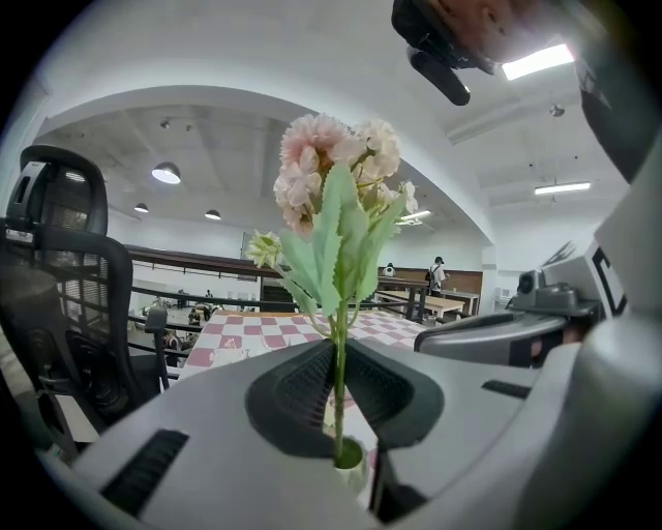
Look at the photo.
What distance is there between the point at column 437, row 216 and the point at column 254, row 215? [m] -> 6.38 m.
In this image, is the point at column 274, row 138 over 2 m away from the camera? (Y/N) -> Y.
how far between the point at column 470, row 254 and the point at column 295, row 200
[m] -> 5.37 m.
whats closer to the camera the point at column 254, row 215 or the point at column 295, row 200 -> The point at column 295, row 200.
Tell me the distance between the camera and the point at column 470, row 254. [m] -> 3.69 m.
Would you say the point at column 305, row 135 or the point at column 437, row 216 is farther from the camera? -> The point at column 437, row 216.
